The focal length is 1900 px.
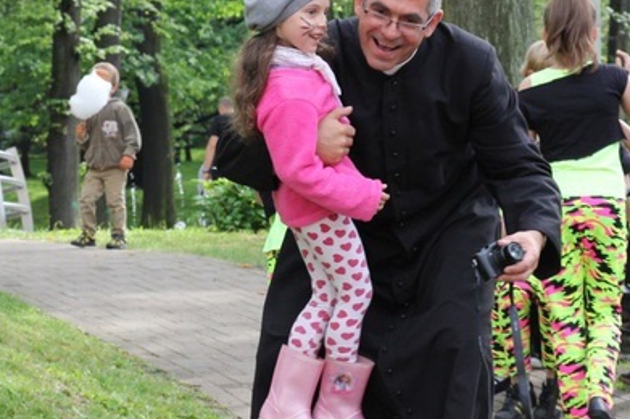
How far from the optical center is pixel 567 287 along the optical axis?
9009 mm

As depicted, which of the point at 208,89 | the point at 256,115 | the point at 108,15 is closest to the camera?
the point at 256,115

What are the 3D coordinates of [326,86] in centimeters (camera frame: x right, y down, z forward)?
(4, -40, 615)

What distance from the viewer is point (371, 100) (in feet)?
20.8

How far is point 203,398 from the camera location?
10.6 metres

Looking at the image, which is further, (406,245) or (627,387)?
(627,387)

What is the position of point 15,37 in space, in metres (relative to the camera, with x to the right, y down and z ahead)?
(-5.88, -3.37, 37.24)

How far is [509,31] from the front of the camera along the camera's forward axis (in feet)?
38.8

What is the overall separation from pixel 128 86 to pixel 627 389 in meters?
28.3

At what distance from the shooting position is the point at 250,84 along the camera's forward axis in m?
6.09

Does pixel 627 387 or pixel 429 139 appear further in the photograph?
pixel 627 387

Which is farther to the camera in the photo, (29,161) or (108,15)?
(29,161)

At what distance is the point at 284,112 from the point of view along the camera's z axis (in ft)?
19.8

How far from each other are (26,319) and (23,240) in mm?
8561

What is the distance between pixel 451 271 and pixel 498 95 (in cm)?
63

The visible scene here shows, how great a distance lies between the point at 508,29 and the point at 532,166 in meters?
5.51

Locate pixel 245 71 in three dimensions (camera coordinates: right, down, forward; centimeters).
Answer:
(-22, -44, 610)

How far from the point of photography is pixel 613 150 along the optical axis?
9044 millimetres

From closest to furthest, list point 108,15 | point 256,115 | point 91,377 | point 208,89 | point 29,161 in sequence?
point 256,115 → point 91,377 → point 108,15 → point 208,89 → point 29,161

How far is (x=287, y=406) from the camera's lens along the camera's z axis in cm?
628

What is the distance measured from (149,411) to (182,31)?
1141 inches

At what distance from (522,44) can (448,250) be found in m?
5.77

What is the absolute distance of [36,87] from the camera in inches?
1517
